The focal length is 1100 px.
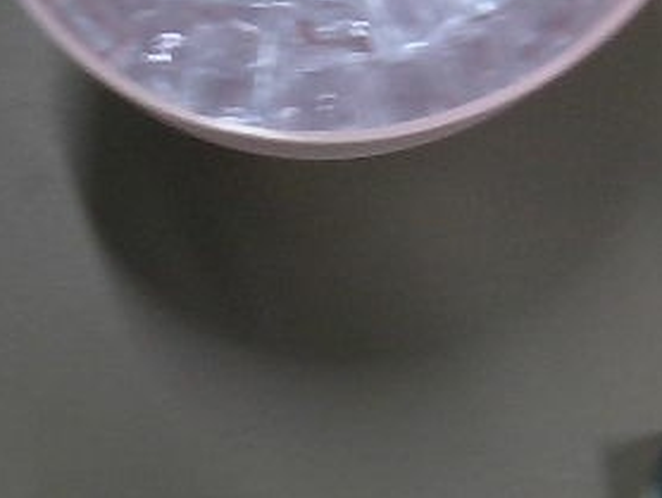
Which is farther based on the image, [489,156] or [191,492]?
[489,156]

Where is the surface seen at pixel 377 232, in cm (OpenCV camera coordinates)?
(1.5, -0.5, 36.9)

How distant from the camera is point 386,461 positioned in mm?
352

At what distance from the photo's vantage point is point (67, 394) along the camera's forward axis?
355 mm

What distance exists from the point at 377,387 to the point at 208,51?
0.118 meters

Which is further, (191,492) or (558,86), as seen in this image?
(558,86)

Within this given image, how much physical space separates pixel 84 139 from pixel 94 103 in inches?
0.51

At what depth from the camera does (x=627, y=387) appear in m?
0.359

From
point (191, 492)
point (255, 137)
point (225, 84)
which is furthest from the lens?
point (191, 492)

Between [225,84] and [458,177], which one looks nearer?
[225,84]

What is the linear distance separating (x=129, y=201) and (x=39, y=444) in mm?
87

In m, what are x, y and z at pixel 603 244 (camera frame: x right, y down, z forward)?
(0.088, -0.001, 0.369)

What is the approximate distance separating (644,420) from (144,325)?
163 mm

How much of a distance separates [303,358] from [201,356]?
0.034 m

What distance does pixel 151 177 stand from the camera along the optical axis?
0.371m

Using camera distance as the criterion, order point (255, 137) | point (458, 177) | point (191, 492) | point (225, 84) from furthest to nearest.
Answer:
1. point (458, 177)
2. point (191, 492)
3. point (225, 84)
4. point (255, 137)

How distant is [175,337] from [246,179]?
0.058m

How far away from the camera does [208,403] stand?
35.5cm

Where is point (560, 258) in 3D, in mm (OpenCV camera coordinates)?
(74, 4, 368)

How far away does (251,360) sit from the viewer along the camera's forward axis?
359 mm

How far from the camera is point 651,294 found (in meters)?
0.366

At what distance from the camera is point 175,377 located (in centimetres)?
35.7

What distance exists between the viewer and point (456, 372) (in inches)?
14.13
